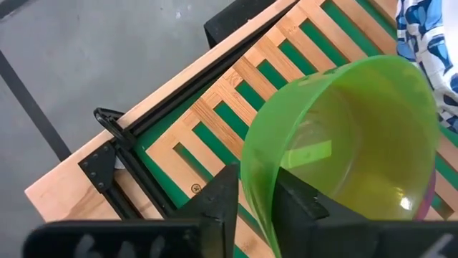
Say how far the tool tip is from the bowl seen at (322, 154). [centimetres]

5.6

